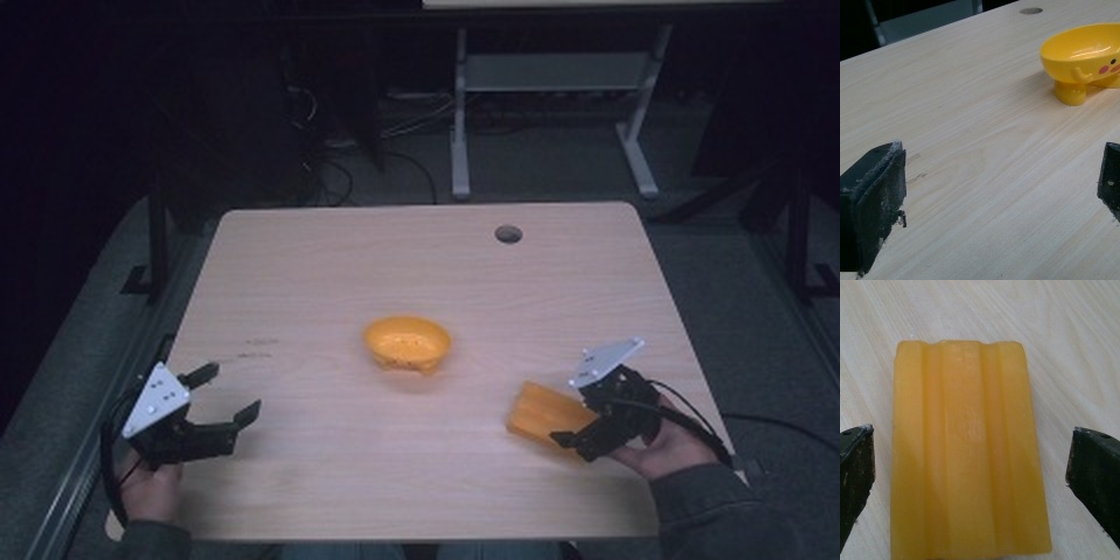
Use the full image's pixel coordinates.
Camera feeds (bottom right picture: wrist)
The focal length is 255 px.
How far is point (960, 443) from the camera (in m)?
0.123
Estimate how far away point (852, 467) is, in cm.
7.7
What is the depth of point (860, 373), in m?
0.160
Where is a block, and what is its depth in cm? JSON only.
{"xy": [970, 449], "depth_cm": 12.3}
